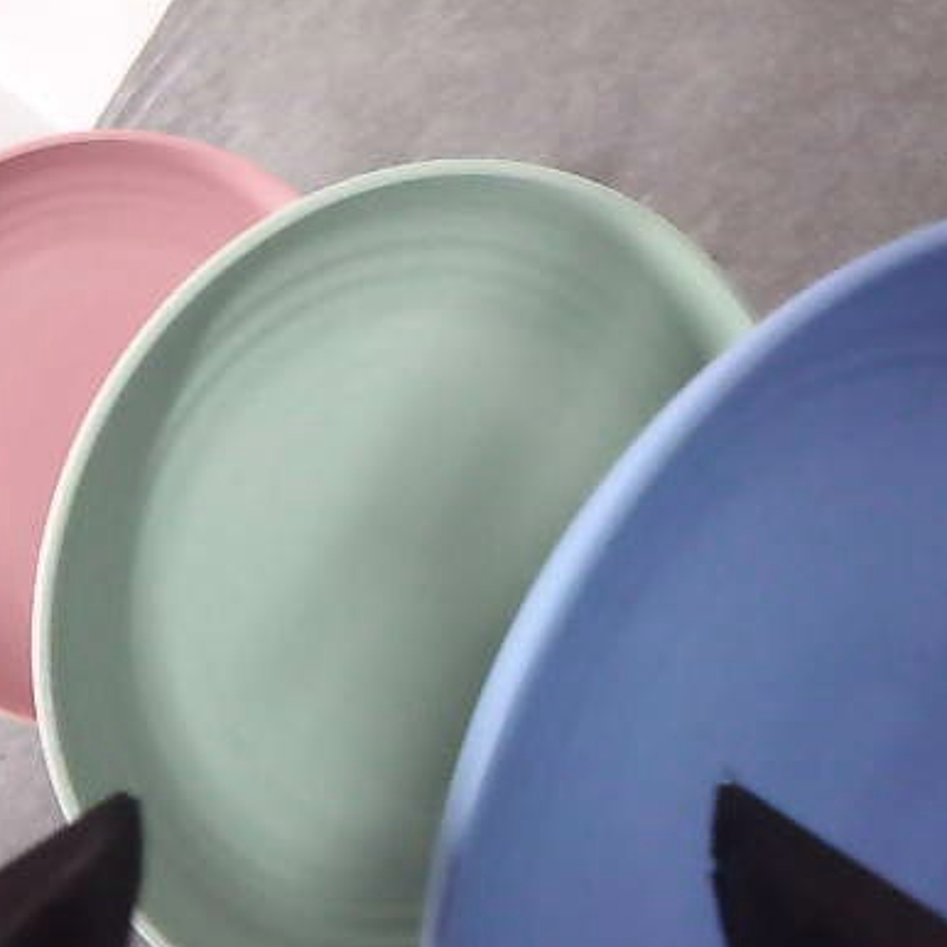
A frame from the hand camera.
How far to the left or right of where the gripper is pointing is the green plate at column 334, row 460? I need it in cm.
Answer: left by 2.0cm
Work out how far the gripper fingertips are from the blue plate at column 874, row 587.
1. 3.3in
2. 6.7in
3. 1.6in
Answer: 1. 3.3in
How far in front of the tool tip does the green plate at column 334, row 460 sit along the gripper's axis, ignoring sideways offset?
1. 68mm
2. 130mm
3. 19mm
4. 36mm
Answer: 2. 130mm
